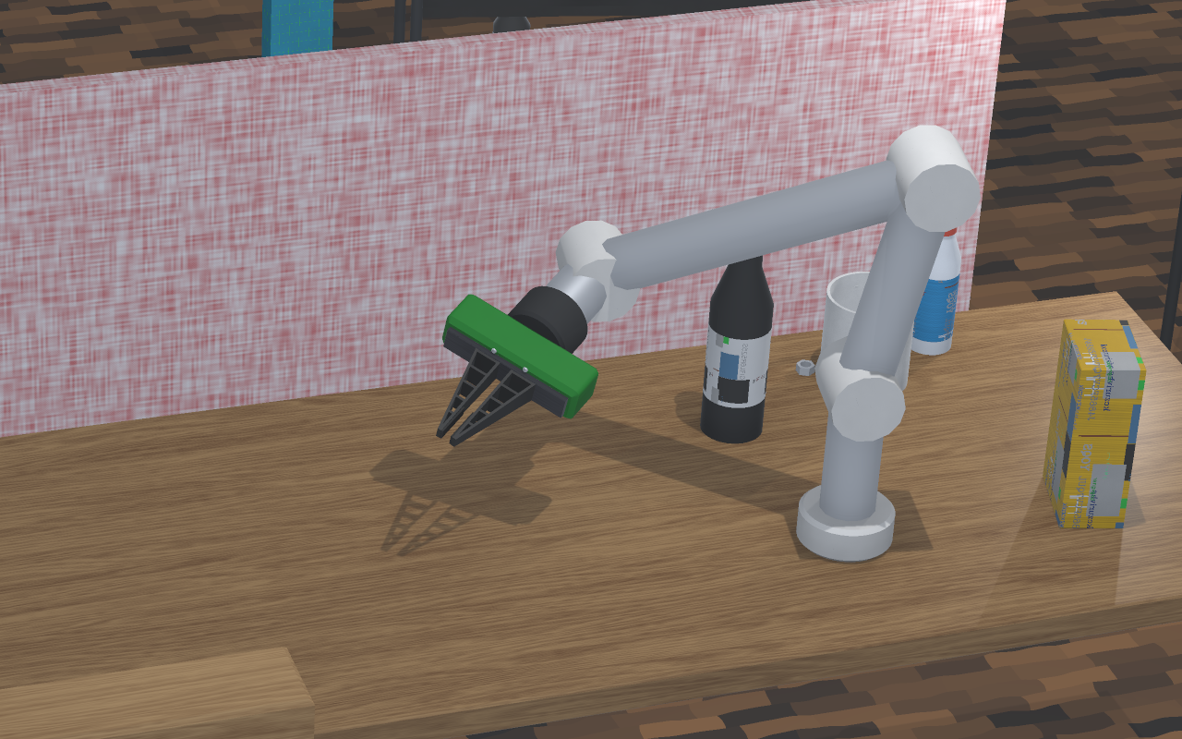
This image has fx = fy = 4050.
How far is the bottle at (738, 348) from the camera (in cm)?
379.3
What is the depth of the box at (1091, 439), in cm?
377.9
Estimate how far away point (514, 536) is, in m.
3.704
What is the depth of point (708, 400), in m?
3.854
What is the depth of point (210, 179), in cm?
413.7
